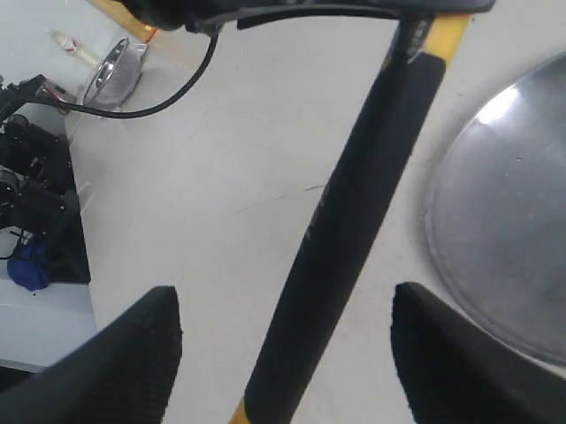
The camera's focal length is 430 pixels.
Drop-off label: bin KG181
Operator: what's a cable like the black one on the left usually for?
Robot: It normally carries power or signals between devices.
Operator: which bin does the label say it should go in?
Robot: Bin KG181
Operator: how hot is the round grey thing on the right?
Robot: Can't tell from a photo.
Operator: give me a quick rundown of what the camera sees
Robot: A pale work surface seen at a tilt, with a long black bar with yellow-orange ends running diagonally across the middle. A round grey object is partly cut off at the right edge. On the left there's a black cable, some dark equipment and a shiny metal bowl-like item in the background.
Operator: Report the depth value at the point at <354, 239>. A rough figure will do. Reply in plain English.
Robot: The camera depth at the point at <354, 239> is 5 inches.
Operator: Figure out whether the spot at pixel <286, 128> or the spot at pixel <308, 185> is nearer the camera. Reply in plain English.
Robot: Between the spot at pixel <308, 185> and the spot at pixel <286, 128>, the one that comes first in depth is the spot at pixel <308, 185>.
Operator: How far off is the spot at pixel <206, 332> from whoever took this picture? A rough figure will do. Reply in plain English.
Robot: From the lens, the spot at pixel <206, 332> is about 17 inches away.
